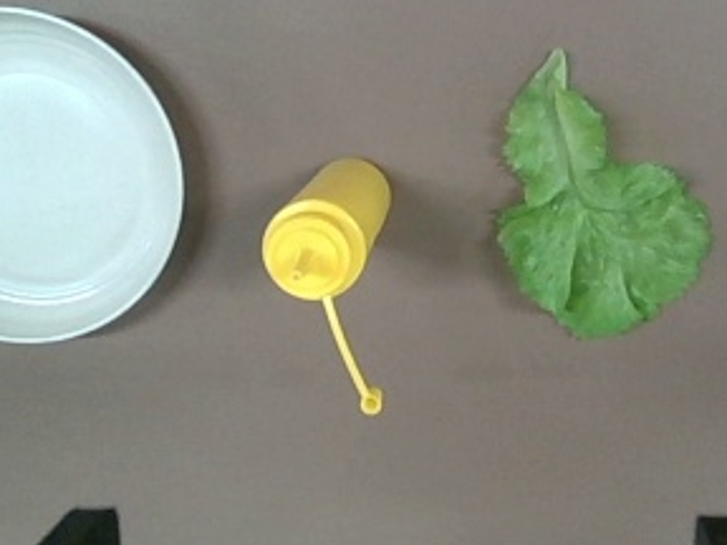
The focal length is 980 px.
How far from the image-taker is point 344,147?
0.584 meters

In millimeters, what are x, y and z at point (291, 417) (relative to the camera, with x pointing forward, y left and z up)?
(635, 43, -90)

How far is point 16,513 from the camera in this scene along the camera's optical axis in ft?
2.220

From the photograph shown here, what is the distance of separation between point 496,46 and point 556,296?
150 mm

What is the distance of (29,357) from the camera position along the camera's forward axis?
0.645 m

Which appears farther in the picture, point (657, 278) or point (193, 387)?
point (193, 387)

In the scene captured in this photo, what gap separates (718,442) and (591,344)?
0.104 metres

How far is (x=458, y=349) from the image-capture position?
61.0 centimetres

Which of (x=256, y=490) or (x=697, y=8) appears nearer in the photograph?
(x=697, y=8)

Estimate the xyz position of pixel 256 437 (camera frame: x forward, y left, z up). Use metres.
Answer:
(0.642, 0.066, -0.103)

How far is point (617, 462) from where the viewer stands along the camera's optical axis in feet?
2.025

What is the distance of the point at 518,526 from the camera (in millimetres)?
637

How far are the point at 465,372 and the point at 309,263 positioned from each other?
20.0cm

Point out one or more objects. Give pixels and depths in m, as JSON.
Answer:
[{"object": "yellow squeeze bottle", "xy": [331, 228], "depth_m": 0.442}, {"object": "green lettuce leaf", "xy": [596, 218], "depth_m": 0.559}, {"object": "beige plate", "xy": [11, 170], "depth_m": 0.607}]

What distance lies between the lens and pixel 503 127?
1.865 ft

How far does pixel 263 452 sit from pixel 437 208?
0.195 meters

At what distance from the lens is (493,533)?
640mm

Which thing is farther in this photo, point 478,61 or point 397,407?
point 397,407
